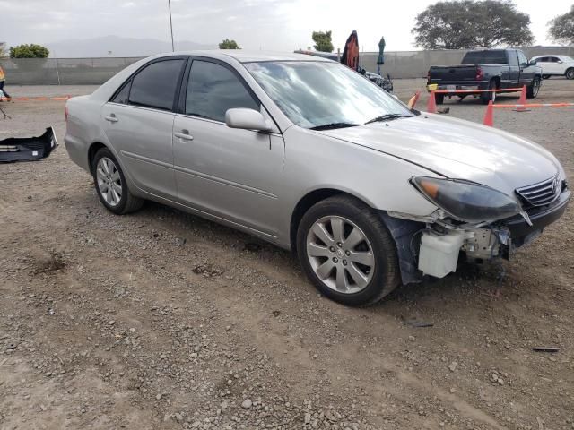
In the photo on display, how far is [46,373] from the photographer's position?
2621 mm

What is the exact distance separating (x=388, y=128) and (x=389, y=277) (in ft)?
3.91

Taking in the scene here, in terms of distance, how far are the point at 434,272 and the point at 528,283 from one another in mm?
1198

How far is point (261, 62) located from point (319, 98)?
596mm

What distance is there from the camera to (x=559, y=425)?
2244mm

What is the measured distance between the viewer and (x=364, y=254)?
3.04m

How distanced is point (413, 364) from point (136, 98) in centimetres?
347

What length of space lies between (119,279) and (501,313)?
2.80m

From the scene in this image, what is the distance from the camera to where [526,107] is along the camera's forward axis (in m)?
13.2

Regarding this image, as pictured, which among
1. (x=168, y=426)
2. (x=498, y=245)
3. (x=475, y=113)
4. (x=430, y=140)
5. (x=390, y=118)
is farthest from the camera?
(x=475, y=113)

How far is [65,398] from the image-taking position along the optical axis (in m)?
2.43

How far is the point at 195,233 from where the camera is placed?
15.1 ft

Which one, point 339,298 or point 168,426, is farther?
point 339,298

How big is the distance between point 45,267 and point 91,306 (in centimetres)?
90

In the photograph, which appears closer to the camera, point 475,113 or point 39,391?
point 39,391

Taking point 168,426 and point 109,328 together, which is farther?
point 109,328

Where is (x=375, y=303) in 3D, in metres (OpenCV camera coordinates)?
(0.60, 0.60, 3.24)

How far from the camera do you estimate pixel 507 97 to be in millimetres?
19125

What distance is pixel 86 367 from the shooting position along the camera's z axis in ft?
8.75

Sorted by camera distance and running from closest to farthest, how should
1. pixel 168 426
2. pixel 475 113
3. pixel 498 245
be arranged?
pixel 168 426 < pixel 498 245 < pixel 475 113

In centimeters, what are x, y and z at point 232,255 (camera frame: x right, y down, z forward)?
(-47, 35, 409)

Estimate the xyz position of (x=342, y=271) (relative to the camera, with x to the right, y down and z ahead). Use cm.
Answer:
(37, 38, 319)

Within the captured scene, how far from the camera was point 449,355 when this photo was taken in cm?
276
